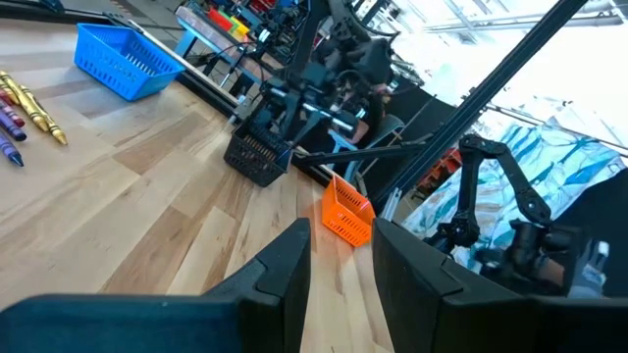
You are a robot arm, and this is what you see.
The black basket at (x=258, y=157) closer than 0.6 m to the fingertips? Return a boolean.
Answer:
true
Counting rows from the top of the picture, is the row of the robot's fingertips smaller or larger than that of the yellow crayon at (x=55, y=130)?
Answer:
larger
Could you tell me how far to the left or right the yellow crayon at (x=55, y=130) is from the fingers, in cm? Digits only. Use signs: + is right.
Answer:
-28.0
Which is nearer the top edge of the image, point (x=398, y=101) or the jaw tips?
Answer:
point (x=398, y=101)
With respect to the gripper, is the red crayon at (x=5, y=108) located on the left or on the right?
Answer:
left
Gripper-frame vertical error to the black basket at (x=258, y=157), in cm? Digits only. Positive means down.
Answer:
9.2
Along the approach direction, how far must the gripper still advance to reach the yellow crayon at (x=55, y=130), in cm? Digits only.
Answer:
22.4
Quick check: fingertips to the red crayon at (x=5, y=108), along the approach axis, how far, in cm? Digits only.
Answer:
21.2
